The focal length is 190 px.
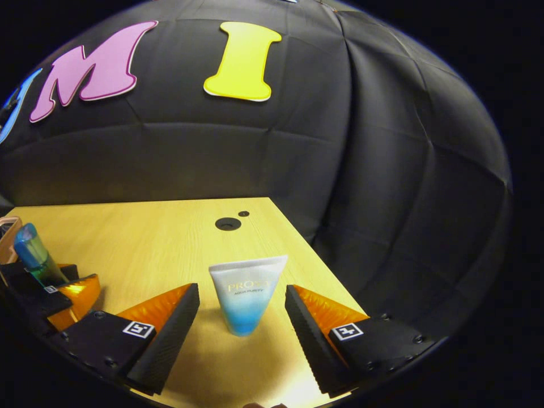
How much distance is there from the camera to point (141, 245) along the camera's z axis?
261 mm

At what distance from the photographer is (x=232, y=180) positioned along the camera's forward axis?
476mm

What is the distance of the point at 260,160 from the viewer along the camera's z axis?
465 millimetres

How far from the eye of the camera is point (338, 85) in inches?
16.48

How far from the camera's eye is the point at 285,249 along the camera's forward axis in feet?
1.06

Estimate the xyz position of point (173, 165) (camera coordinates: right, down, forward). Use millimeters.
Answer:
(-239, -112, 388)

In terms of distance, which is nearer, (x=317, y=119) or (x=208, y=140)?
(x=208, y=140)

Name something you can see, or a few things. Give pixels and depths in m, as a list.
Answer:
- tube (246, 300): 0.122 m

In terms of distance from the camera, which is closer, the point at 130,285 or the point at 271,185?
the point at 130,285

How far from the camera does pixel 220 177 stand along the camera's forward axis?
46.0cm

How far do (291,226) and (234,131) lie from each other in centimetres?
28.5

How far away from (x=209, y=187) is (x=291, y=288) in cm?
40.3

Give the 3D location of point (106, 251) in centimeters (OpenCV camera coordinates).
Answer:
(-29.7, 9.9, 21.5)

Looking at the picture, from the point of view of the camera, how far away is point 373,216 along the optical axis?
50.3 centimetres

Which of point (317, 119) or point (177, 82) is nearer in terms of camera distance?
point (177, 82)

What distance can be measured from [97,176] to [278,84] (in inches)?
21.61

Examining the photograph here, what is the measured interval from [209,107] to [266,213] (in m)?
0.32

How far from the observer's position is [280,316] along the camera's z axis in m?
0.18
